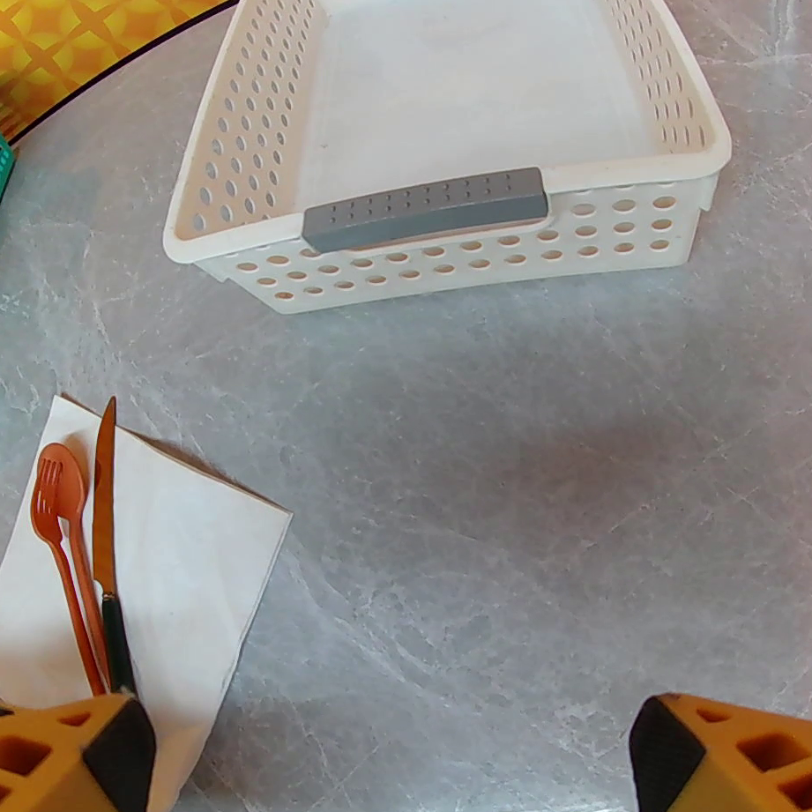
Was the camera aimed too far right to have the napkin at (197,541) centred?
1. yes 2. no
1.

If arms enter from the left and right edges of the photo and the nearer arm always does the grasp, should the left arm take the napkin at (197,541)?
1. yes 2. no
1.

